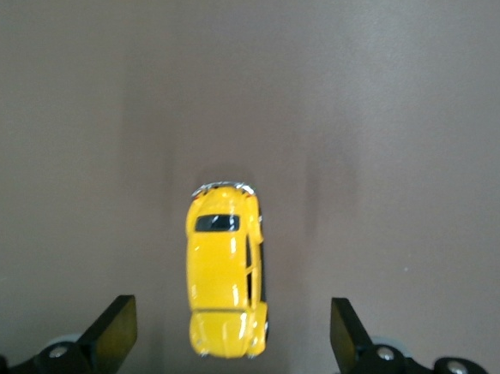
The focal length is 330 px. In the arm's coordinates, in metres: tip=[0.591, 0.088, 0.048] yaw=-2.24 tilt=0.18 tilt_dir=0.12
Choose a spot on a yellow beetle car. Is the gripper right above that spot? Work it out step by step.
Yellow beetle car: pixel (225, 266)
Where the gripper would land: (241, 296)
Error right in the image: about -0.008 m
Error up in the image: about 0.017 m
Image right, in the arm's axes = (cos(yaw), sin(yaw)) = (cos(-2.24), sin(-2.24)) = (-0.620, -0.784)
Image up, in the arm's axes = (-sin(yaw), cos(yaw)) = (0.784, -0.620)
Move = error right * image right + error up * image up = -0.008 * (-0.620, -0.784) + 0.017 * (0.784, -0.620) = (0.018, -0.004) m
New position = tip + move = (0.591, 0.088) + (0.018, -0.004) = (0.609, 0.084) m
Distance to move = sqrt(0.018^2 + (-0.004)^2) = 0.018 m
Lined up (within 0.02 m)? 0.018 < 0.02, so yes
